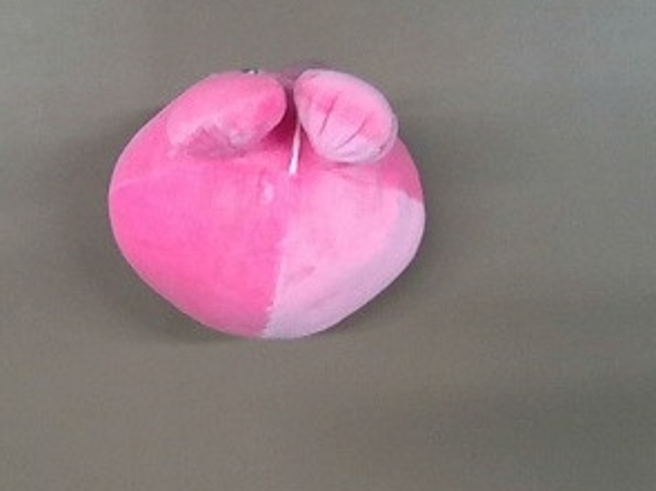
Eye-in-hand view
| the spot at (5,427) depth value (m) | 0.59 |
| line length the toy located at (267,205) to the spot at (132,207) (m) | 0.09 |
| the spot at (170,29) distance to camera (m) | 0.56 |
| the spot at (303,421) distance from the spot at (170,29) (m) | 0.29 |
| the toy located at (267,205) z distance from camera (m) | 0.45 |
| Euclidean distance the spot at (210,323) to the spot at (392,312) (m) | 0.15 |
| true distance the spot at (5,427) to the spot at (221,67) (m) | 0.30 |
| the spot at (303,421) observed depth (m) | 0.61 |
